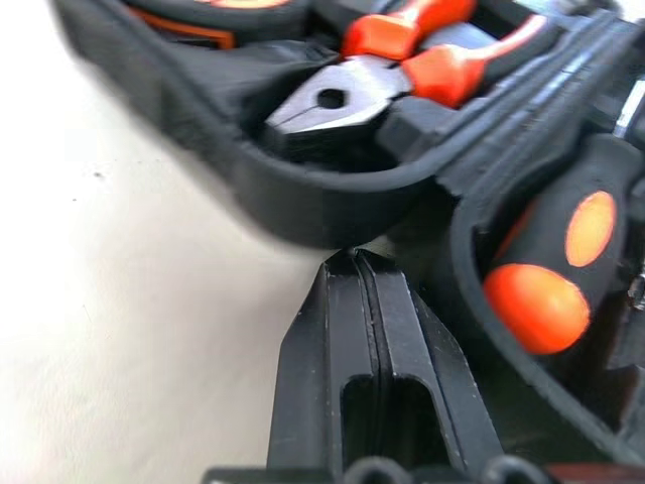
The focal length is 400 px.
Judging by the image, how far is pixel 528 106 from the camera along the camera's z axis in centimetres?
9.4

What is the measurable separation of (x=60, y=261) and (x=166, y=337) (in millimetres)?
31

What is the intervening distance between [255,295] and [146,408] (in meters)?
0.033

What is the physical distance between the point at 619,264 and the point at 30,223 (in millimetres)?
142

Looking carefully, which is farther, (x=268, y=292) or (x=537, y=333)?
(x=268, y=292)

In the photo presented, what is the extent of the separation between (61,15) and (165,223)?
0.055 m

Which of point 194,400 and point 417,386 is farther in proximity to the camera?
point 194,400

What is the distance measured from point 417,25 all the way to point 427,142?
1.83 inches

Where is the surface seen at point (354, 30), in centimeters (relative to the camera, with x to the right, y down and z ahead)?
(0.8, -5.2, 9.6)

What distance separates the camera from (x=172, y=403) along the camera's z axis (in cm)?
8.2

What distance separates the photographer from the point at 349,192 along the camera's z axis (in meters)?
0.069

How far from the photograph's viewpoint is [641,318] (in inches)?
3.42

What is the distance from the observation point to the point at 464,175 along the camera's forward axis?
0.253 feet

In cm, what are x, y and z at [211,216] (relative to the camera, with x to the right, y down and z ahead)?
(-2.9, -0.7, 10.3)

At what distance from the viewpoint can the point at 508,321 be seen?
75 millimetres

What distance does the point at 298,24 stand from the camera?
108mm

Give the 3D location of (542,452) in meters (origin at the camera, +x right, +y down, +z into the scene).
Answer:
(0.036, 0.034, 0.064)

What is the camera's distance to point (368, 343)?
62 mm

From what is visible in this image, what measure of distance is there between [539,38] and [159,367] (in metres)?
0.129

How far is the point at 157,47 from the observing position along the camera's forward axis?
0.079m

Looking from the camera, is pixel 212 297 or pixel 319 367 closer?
pixel 319 367
